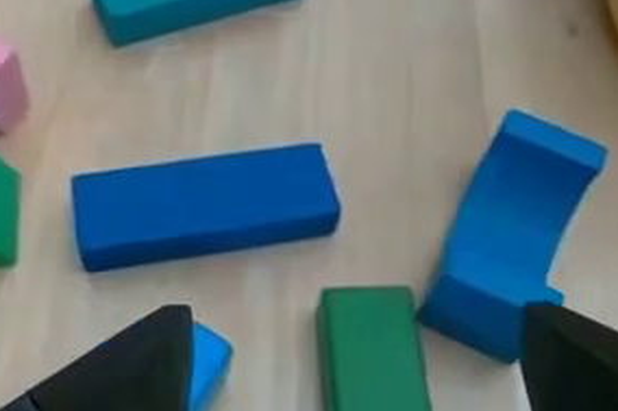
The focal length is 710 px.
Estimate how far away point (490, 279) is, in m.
0.170
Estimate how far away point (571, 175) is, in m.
0.194
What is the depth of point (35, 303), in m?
0.186
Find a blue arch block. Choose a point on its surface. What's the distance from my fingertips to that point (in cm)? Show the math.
Where the fingertips would meet: at (356, 331), depth ≈ 10.9 cm
Blue arch block: at (540, 164), depth ≈ 19.6 cm
Ahead = object depth − fingertip depth = 19.6 − 10.9 = 8.7 cm
Right of the fingertips ≈ 5.9 cm
Down from the fingertips ≈ -3.2 cm
Distance = √(ahead² + right² + down²) = √(8.7² + 5.9² + (-3.2)²) = 11.0 cm
